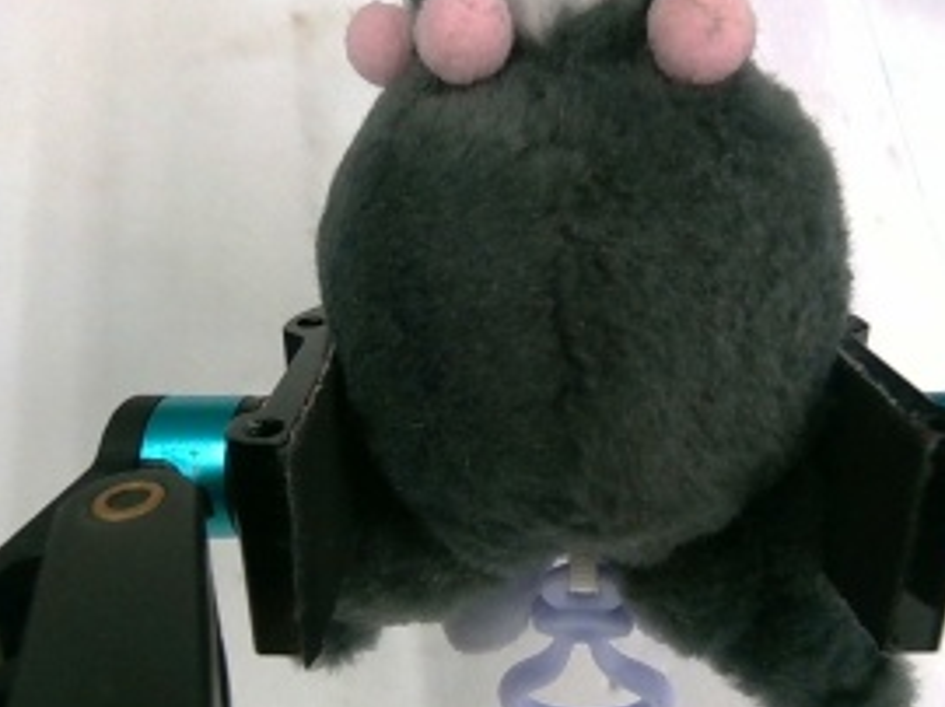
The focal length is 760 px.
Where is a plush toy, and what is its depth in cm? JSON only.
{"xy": [582, 246], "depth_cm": 7.2}
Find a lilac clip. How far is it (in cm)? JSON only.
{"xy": [575, 607], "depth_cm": 9.2}
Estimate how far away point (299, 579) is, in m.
0.073
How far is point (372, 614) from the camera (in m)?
0.092
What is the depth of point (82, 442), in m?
0.172
